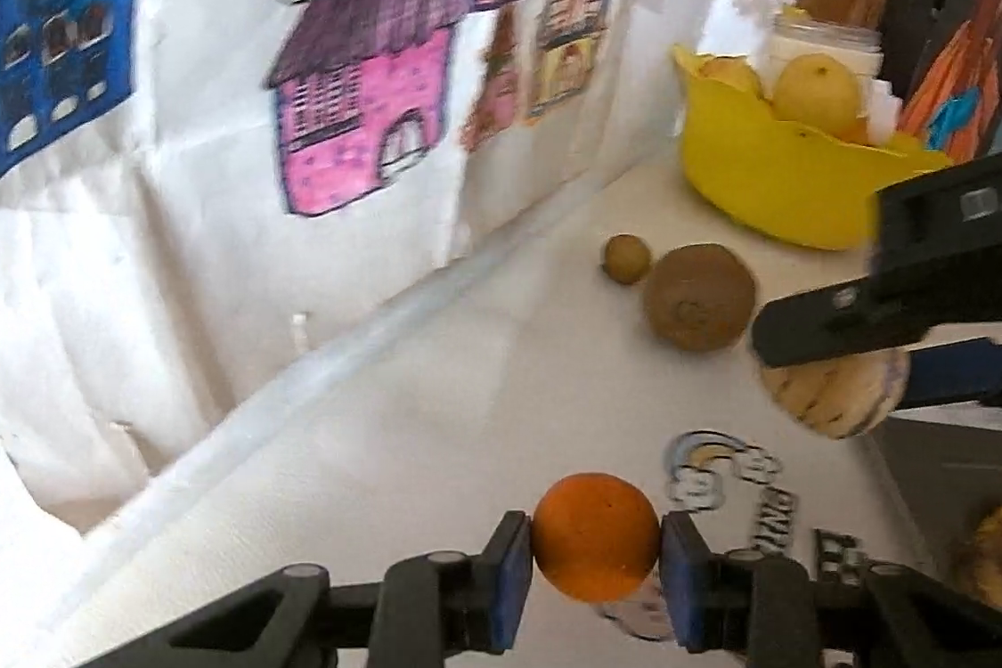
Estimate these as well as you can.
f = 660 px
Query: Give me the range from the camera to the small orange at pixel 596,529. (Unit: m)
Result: Maybe 0.132 meters.
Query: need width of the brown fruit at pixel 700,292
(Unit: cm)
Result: roughly 5.4 centimeters
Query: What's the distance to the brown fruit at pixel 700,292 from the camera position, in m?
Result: It's 0.298 meters away.
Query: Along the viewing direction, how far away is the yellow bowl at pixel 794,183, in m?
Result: It's about 0.411 meters away.
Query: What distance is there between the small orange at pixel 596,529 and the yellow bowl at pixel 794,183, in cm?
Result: Just about 34.6 centimeters.
